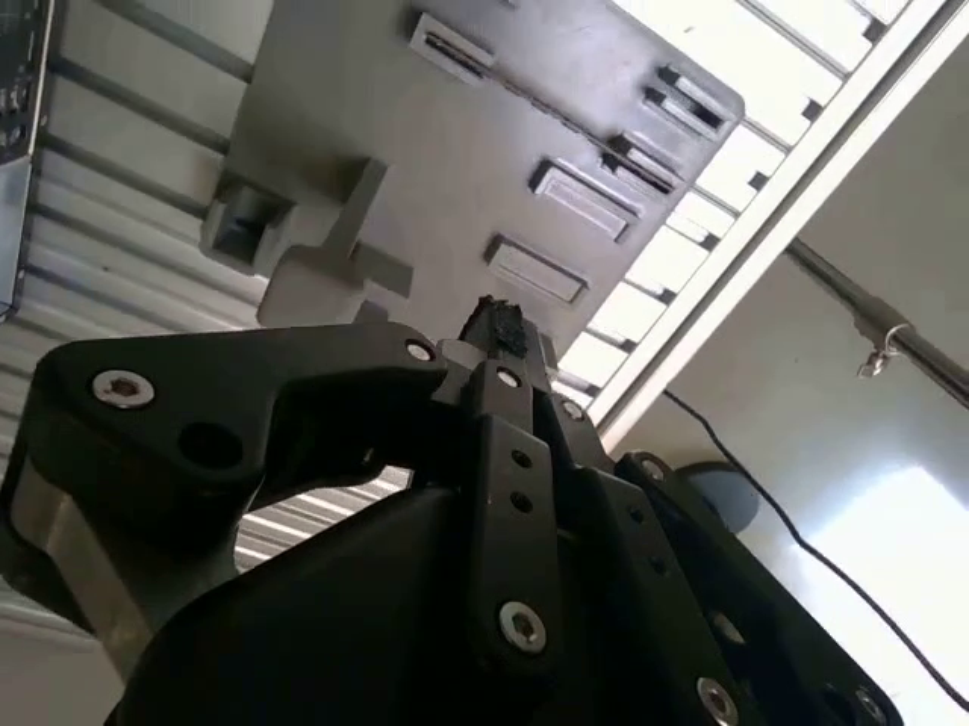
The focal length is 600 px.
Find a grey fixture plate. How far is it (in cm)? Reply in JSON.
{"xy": [352, 89], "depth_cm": 28.5}
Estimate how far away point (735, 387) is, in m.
1.38
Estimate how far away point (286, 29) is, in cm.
27.1
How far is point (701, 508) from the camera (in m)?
0.11
